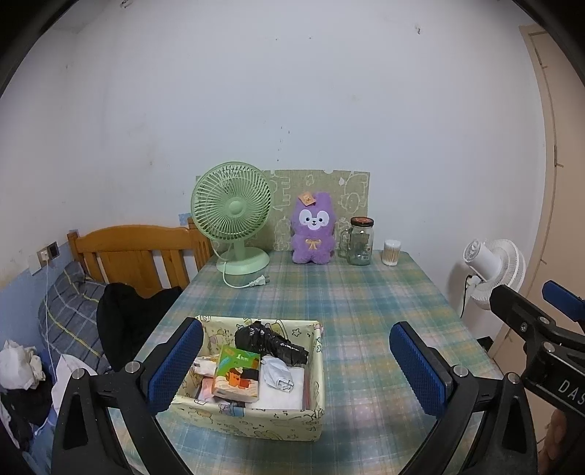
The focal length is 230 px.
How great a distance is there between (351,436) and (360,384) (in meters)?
0.094

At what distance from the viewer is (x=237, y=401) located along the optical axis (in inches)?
8.98

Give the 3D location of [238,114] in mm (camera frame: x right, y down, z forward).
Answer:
(-180, -454, 606)

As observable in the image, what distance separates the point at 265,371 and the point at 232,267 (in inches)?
17.12

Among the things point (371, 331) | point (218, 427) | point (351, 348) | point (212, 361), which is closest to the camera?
point (218, 427)

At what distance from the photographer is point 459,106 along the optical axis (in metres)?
0.529

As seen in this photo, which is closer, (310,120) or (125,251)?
(310,120)

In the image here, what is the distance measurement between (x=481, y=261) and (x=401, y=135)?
51.5 centimetres

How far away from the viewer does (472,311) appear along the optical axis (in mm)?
908

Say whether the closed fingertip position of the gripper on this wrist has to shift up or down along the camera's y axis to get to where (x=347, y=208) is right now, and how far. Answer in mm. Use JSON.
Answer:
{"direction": "up", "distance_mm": 194}

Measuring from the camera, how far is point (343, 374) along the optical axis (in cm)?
32.8

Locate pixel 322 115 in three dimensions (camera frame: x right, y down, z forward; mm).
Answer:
(87, -439, 605)

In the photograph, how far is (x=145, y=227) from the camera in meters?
0.748

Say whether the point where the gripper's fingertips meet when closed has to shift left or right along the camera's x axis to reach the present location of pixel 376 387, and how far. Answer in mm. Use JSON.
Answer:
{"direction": "right", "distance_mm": 129}

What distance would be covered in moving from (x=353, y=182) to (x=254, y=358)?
61.5 cm

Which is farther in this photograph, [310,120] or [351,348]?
[310,120]

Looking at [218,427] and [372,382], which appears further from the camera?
[372,382]

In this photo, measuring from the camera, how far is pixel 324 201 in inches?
27.19

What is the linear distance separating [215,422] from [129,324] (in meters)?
0.700

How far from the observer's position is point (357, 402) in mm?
274

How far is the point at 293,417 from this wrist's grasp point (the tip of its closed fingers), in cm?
13.7

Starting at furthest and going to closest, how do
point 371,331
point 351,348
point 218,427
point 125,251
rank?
1. point 125,251
2. point 371,331
3. point 351,348
4. point 218,427

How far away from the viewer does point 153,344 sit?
37.1cm

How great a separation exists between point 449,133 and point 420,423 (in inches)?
34.14

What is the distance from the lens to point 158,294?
34.02 inches

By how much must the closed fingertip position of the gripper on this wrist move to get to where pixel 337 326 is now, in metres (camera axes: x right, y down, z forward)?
(0.088, 0.109, 0.309)

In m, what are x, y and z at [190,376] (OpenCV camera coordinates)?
(-0.149, 0.172, 0.263)
